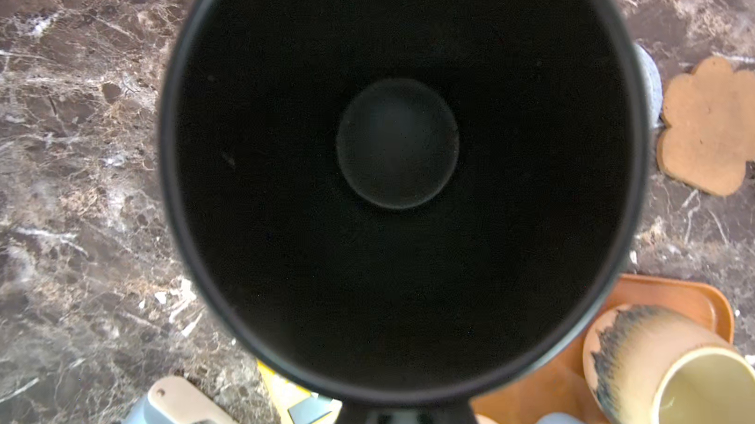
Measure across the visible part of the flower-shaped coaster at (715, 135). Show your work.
Physical size ≈ 11.6 cm
Edges: (688, 183), (735, 72)
Apparent size = sqrt((735 - 688)^2 + (183 - 72)^2) = 121 px
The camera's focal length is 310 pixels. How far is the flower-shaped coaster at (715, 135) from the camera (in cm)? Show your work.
Depth = focal length * physical size / apparent size = 310 * 11.6 / 121 = 29.7 cm
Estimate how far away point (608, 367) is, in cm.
24.3
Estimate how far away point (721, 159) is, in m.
0.308
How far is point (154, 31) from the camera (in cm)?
28.0
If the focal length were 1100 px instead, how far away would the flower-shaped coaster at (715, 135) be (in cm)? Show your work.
Depth = focal length * physical size / apparent size = 1100 * 11.6 / 121 = 105.5 cm
